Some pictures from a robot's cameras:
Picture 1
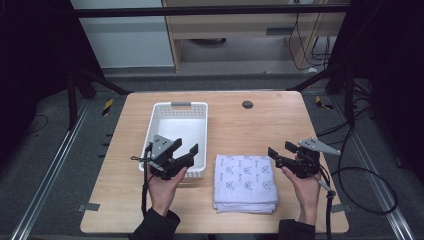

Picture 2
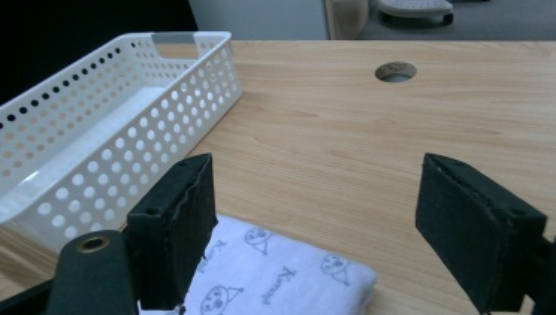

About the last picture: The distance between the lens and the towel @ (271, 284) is 7.9 in.
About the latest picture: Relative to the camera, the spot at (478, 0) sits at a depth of 69.5 in.
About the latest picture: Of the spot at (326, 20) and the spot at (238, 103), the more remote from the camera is the spot at (326, 20).
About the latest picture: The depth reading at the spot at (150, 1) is 50.4 in.
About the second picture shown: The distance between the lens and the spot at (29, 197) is 14.7 in.
